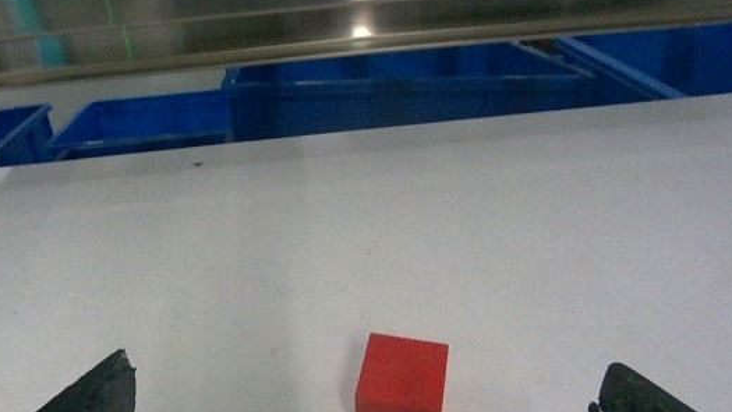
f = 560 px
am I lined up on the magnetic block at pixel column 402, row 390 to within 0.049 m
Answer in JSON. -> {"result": false}
